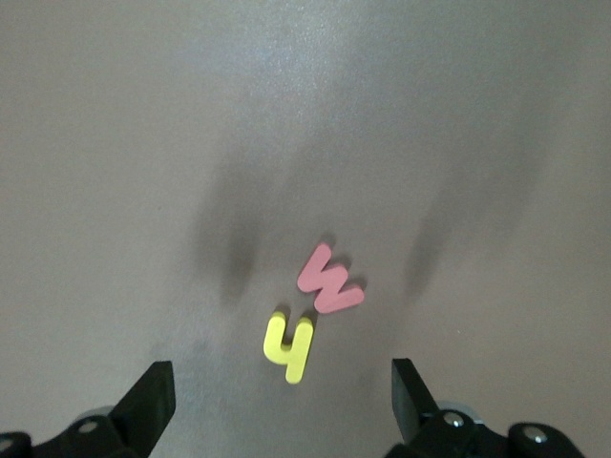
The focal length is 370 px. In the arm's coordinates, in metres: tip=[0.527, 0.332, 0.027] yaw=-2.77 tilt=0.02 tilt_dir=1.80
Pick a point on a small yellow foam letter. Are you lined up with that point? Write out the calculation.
Small yellow foam letter: at (291, 355)
Spot straight below the gripper: (285, 341)
Error right in the picture ≈ 0.002 m
Error up in the picture ≈ -0.007 m
Picture right, in the arm's axes = (cos(yaw), sin(yaw)) = (cos(-2.77), sin(-2.77)) = (-0.932, -0.363)
Picture up, in the arm's axes = (-sin(yaw), cos(yaw)) = (0.363, -0.932)
Move = error right × picture right + error up × picture up = 0.002 × (-0.932, -0.363) + (-0.007) × (0.363, -0.932) = (-0.004, 0.006) m
Target = tip + move = (0.527, 0.332) + (-0.004, 0.006) = (0.523, 0.338) m
Distance to move = √((-0.004)² + 0.006²) = 0.007 m
Lined up (within 0.02 m)? 0.007 < 0.02, so yes
